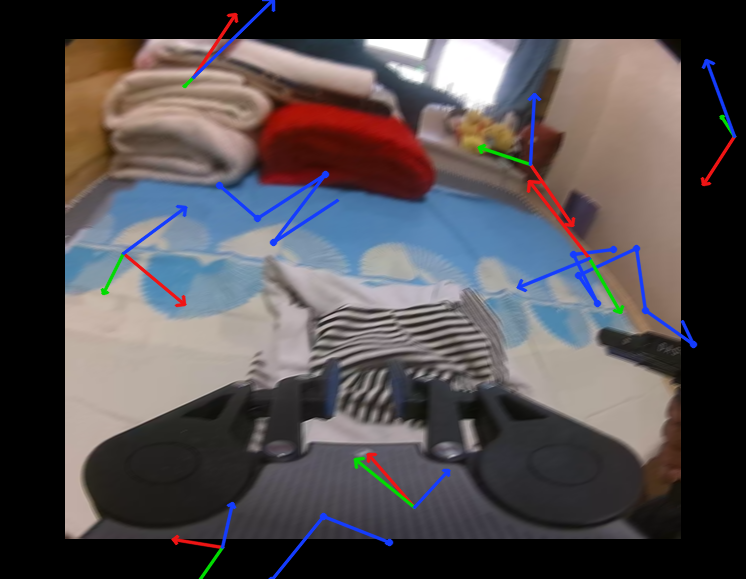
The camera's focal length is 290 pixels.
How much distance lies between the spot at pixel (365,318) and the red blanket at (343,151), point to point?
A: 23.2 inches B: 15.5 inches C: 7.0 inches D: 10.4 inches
A
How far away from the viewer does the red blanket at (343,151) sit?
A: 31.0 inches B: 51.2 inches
A
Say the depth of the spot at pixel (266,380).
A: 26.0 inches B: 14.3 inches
B
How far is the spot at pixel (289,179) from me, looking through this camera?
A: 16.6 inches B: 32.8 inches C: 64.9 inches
B
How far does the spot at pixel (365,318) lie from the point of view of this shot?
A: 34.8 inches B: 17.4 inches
B
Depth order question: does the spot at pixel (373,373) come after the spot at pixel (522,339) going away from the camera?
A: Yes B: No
B
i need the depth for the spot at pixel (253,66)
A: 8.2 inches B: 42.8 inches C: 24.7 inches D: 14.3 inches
C
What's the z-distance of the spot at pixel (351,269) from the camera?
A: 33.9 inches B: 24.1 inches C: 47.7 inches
B
